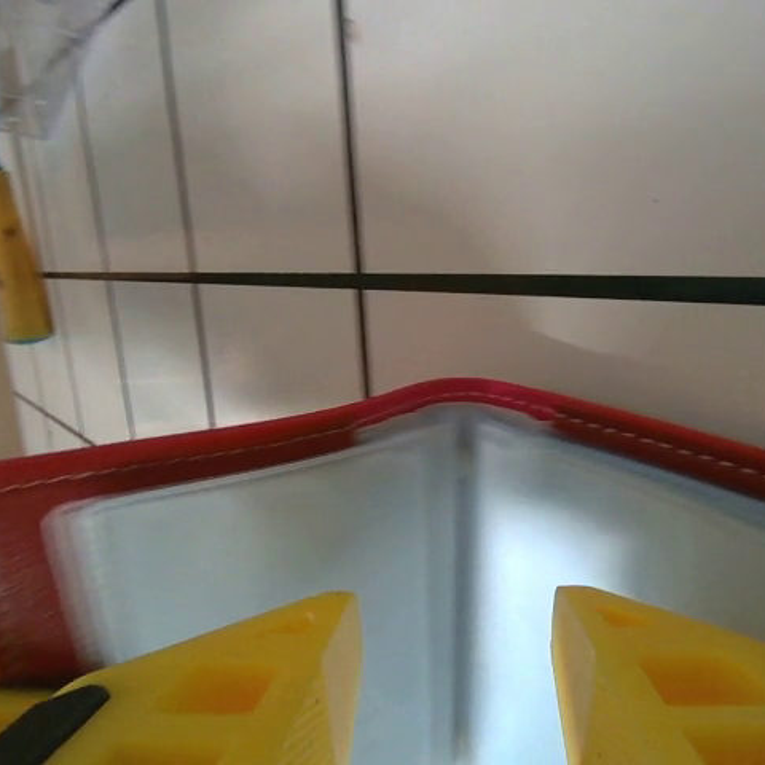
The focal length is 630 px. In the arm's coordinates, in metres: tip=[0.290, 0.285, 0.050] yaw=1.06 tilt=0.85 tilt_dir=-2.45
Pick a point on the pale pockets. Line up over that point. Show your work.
Pale pockets: at (286, 544)
Where the gripper would land: (588, 550)
Offset right in the picture ≈ -0.032 m
Offset up in the picture ≈ 0.005 m
Picture right, in the arm's axes = (cos(yaw), sin(yaw)) = (cos(1.06), sin(1.06)) = (0.489, 0.872)
Picture up, in the arm's axes = (-sin(yaw), cos(yaw)) = (-0.872, 0.489)
Move = offset right × picture right + offset up × picture up = -0.032 × (0.489, 0.872) + 0.005 × (-0.872, 0.489) = (-0.020, -0.025) m
Target = tip + move = (0.290, 0.285) + (-0.020, -0.025) = (0.270, 0.260) m
Length of the move = √((-0.020)² + (-0.025)²) = 0.032 m
Lined up already (within 0.02 m)? 0.032 ≥ 0.02, so no
